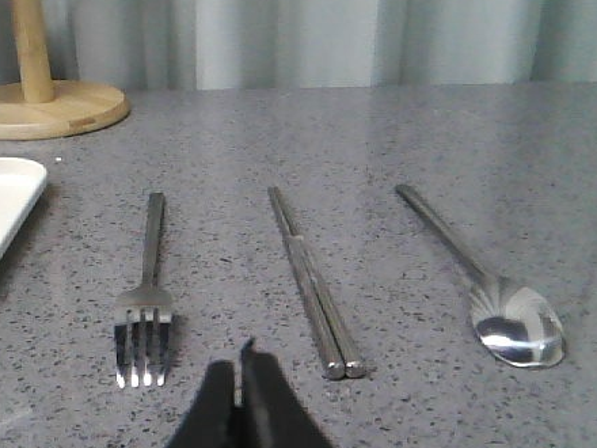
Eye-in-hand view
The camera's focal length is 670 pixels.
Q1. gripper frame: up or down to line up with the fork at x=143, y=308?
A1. down

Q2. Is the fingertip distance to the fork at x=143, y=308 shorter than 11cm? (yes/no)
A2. no

